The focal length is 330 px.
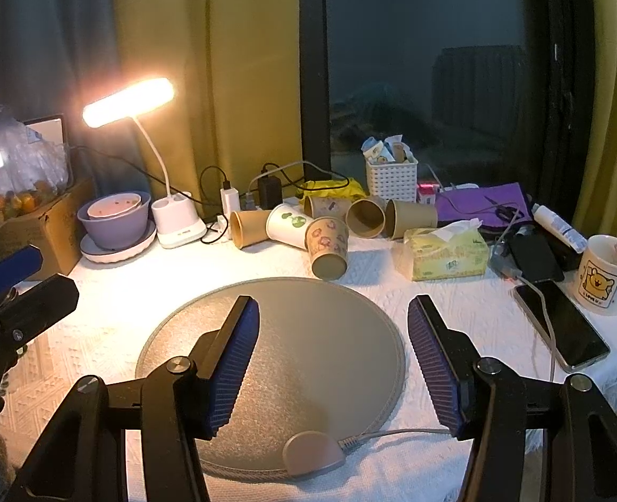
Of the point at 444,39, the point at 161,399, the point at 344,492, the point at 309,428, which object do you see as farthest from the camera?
the point at 444,39

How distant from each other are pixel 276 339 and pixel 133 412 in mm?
325

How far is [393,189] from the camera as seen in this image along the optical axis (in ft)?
2.07

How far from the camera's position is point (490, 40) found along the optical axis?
721 millimetres

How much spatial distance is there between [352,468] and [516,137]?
3.660 feet

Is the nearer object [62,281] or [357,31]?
[62,281]

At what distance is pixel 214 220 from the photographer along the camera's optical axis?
2.236ft

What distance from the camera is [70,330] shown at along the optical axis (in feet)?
1.26

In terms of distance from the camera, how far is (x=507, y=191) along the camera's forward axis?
1.951 ft

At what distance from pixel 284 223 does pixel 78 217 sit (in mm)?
407

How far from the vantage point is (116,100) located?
1.304 feet

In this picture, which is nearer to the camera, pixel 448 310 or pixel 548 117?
pixel 448 310

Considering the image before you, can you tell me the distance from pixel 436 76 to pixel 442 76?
0.082 ft

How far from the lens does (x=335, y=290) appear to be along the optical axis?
0.46m

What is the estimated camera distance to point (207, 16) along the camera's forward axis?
0.48 meters

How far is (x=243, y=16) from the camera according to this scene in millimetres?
478

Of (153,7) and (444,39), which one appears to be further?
(444,39)

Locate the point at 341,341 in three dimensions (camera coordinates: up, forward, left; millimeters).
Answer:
(-106, 374, -37)

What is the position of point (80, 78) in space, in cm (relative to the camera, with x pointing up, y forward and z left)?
(34.8, 50.7, 50.6)

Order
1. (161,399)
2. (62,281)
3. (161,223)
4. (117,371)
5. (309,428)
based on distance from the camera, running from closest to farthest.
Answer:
(161,399) → (62,281) → (309,428) → (117,371) → (161,223)

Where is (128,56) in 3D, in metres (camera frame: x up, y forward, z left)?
(0.345, 0.462, 0.345)

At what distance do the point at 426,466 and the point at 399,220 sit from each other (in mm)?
398

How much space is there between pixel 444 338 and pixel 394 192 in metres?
0.58
